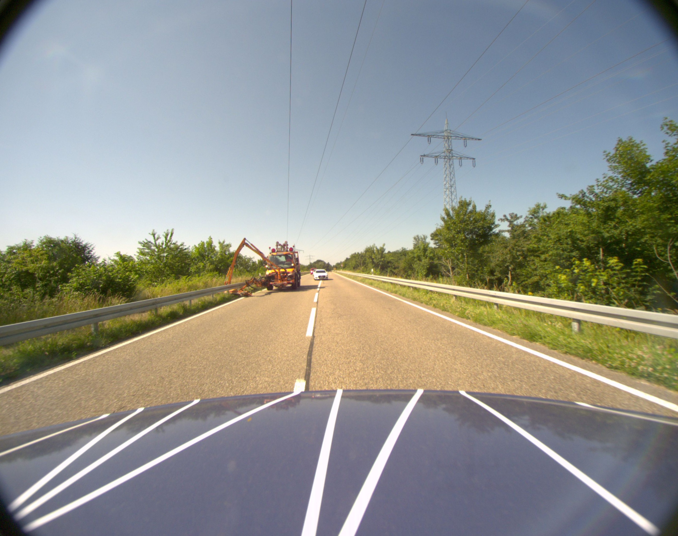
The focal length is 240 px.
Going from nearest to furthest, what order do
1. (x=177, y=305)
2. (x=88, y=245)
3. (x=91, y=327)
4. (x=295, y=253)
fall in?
(x=91, y=327) < (x=177, y=305) < (x=295, y=253) < (x=88, y=245)

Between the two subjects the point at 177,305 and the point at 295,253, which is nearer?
the point at 177,305

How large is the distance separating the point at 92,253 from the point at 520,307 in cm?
4280

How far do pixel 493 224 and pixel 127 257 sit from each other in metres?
29.3

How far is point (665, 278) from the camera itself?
26.5 feet

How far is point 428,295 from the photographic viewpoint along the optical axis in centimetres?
987

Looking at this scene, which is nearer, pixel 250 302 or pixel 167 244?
pixel 250 302

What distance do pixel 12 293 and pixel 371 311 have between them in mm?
21038

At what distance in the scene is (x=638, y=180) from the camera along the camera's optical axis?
819 centimetres

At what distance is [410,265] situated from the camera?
1342 inches

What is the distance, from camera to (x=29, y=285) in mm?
14548

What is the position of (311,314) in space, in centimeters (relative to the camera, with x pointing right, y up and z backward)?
(-105, -158, -861)

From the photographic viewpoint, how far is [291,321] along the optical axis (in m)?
7.60

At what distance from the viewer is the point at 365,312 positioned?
869cm

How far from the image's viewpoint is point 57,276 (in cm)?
1475

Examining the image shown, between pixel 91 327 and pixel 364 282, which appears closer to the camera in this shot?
pixel 91 327

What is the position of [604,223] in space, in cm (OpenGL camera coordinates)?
(965, 170, -868)

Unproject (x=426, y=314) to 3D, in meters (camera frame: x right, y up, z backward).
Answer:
(2.84, -1.43, -7.82)

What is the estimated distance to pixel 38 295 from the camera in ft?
43.2

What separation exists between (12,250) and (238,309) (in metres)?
17.0

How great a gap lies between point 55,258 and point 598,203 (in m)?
31.1

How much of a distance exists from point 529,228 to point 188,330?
18.8 m

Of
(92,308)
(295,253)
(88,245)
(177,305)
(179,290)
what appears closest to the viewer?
(177,305)
